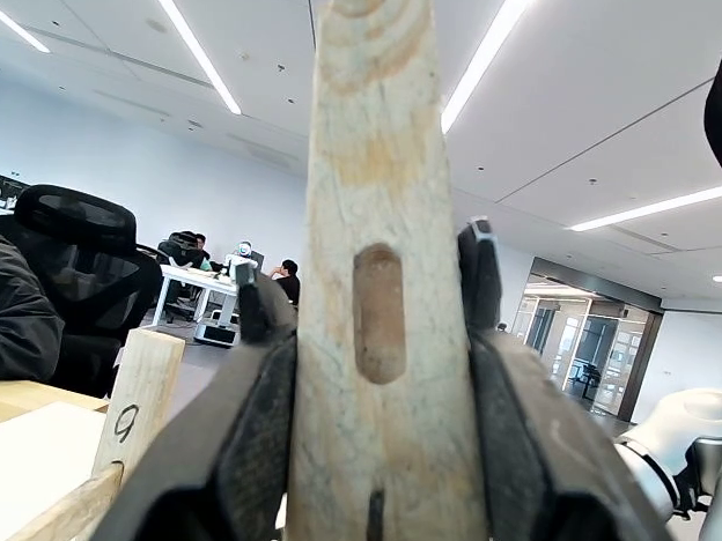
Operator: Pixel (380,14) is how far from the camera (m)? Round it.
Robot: 0.10 meters
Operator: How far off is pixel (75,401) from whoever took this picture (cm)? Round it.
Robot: 60 centimeters
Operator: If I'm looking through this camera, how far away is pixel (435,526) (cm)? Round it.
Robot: 7 centimeters
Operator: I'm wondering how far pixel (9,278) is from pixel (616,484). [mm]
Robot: 960 millimeters
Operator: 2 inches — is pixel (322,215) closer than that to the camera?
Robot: no
